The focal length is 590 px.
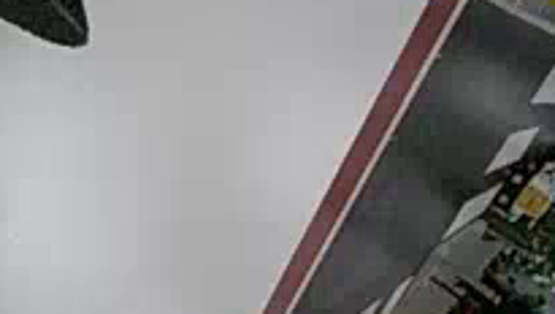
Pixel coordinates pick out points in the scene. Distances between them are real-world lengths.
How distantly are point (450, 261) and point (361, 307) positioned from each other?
9.488ft

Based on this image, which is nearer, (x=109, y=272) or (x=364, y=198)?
(x=109, y=272)

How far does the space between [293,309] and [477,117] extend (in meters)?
2.15

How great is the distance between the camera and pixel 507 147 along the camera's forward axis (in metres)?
6.32

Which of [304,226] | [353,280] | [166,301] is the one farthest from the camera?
[353,280]

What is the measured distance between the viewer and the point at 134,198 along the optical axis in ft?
1.17

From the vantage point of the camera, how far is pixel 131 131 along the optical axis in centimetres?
32.3

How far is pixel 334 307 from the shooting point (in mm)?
4448

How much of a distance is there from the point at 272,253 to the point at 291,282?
2918 mm

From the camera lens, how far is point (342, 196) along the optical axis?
3.26 meters

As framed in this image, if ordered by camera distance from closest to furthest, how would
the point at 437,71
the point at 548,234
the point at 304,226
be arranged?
the point at 304,226
the point at 437,71
the point at 548,234

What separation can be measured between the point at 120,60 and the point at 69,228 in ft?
0.34

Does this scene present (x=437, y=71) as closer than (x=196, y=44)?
No

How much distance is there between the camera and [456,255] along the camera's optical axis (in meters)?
7.67

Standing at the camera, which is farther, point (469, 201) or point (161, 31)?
point (469, 201)

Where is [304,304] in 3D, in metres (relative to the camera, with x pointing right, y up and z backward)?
(0.185, -0.985, -3.854)

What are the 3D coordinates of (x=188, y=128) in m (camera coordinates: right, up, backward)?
(-0.053, 0.017, -0.359)

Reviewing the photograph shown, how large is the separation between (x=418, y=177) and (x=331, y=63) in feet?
12.90

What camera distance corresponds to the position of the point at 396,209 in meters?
4.25

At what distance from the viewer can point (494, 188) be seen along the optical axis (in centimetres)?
731.0

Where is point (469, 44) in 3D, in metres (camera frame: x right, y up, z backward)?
(1.140, 0.663, -3.437)

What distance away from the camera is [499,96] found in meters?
4.69

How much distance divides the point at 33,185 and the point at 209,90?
114mm
